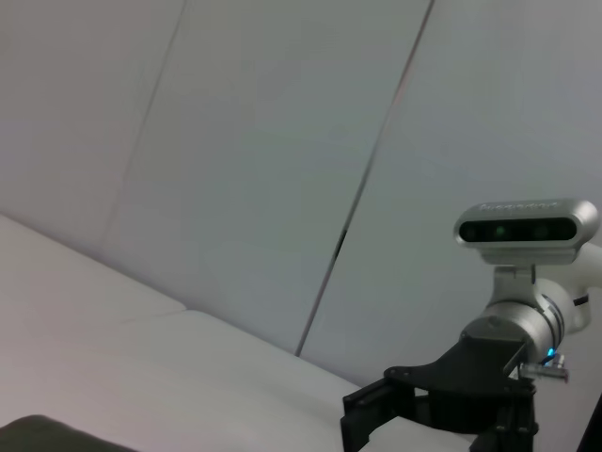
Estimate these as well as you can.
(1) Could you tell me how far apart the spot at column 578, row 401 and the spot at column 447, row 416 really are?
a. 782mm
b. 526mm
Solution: b.
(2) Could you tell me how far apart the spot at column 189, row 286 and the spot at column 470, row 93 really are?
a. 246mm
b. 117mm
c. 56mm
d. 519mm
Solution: d.
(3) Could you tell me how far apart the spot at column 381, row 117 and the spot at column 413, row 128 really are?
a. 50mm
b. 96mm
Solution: a.
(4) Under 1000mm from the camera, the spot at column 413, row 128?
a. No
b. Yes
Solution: b.
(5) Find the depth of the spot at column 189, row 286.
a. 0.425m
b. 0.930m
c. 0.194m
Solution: b.
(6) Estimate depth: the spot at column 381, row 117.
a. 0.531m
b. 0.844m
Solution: b.
